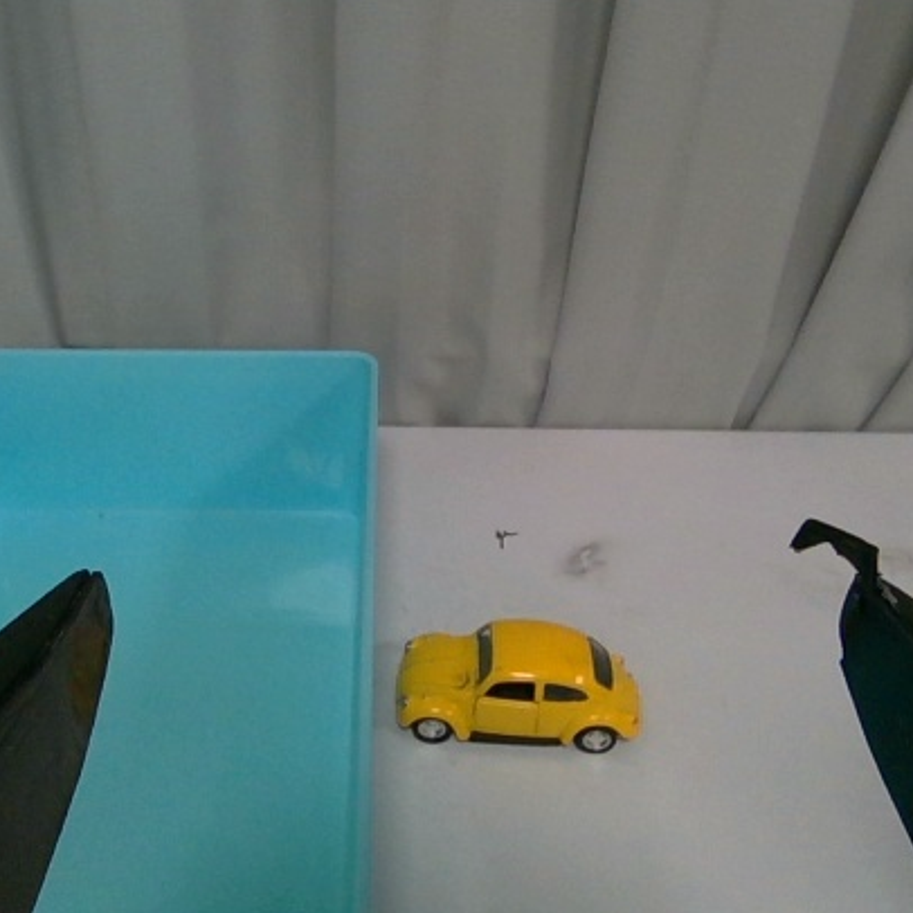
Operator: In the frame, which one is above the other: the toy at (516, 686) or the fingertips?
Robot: The fingertips appear above the toy at (516, 686) in the frame.
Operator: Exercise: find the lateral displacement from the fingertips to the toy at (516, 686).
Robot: Best guess: 4.8 cm to the right.
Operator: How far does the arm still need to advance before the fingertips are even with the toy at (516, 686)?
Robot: Close to 17.9 cm.
